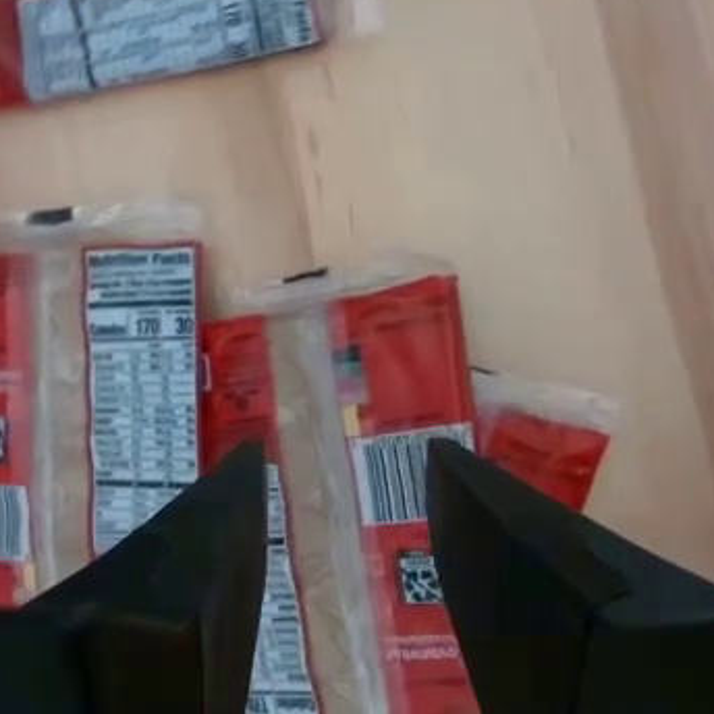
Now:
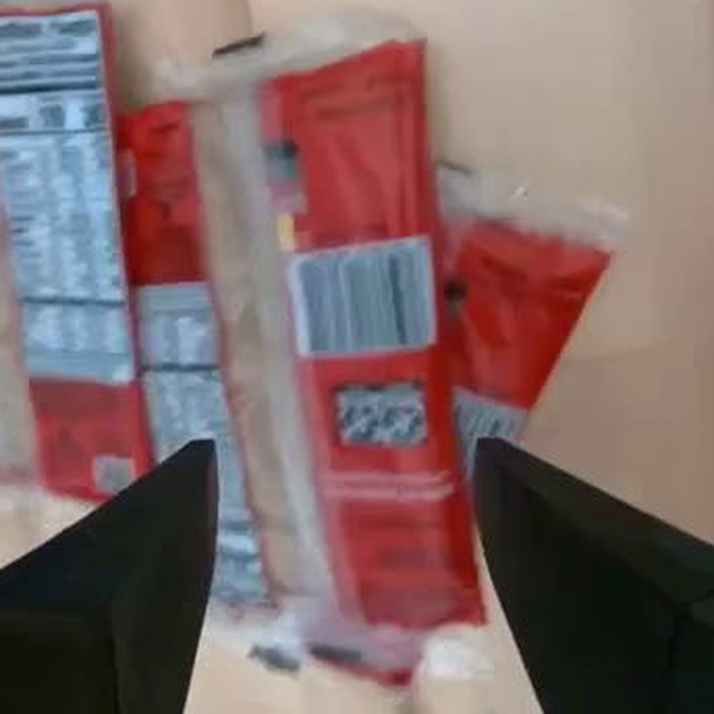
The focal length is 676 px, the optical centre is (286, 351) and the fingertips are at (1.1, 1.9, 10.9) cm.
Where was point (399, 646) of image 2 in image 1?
out of view
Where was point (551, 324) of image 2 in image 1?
[569, 495]
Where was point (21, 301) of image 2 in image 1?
[95, 484]
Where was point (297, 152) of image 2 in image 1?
[360, 356]
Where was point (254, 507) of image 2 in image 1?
[314, 673]
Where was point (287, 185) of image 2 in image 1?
[351, 383]
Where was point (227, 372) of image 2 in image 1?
[292, 545]
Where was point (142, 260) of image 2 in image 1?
[214, 446]
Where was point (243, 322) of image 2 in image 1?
[311, 498]
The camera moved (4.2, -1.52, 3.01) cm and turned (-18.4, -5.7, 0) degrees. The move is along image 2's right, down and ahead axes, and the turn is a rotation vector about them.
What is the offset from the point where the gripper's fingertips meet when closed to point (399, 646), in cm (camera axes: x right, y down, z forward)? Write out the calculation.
Match in image 1: out of view, so can't triangulate
Depth ~ 21.7 cm
Right of the camera = (x - centre x) * depth / focal length = (399 - 286) * 21.7 / 676 = 3.6 cm
Down from the camera = (y - centre y) * depth / focal length = (646 - 351) * 21.7 / 676 = 9.5 cm
Offset = (right, down, depth) - fingertips = (3.6, 9.5, 21.7) - (1.1, 1.9, 10.9) = (2.5, 7.6, 10.8) cm
Would closing now pinch that exact spot? no
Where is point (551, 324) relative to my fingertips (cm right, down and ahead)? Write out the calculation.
Match in image 1: (569, 495)
Lens distortion: small
Corrected for the turn = (569, 495) rotated by (18.4, 5.7, 0) degrees = (647, 277)
Parallax in x = 647 - 551 = 96 px
Pixels from centre = 647 - 286 = 361 px
Depth = (focal length * move right - pixels from centre * move ahead) / parallax = (676 * 4.2 - 361 * 3.01) / 96 = (2839.2 - 1086.61) / 96 = 1752.59 / 96 = 18.3 cm
Right of the camera = (x - centre x) * depth / focal length = (551 - 286) * 18.3 / 676 = 7.2 cm
Down from the camera = (y - centre y) * depth / focal length = (324 - 351) * 18.3 / 676 = -0.7 cm
Offset = (right, down, depth) - fingertips = (7.2, -0.7, 18.3) - (1.1, 1.9, 10.9) = (6.1, -2.6, 7.4) cm
Would closing now pinch that exact spot? no
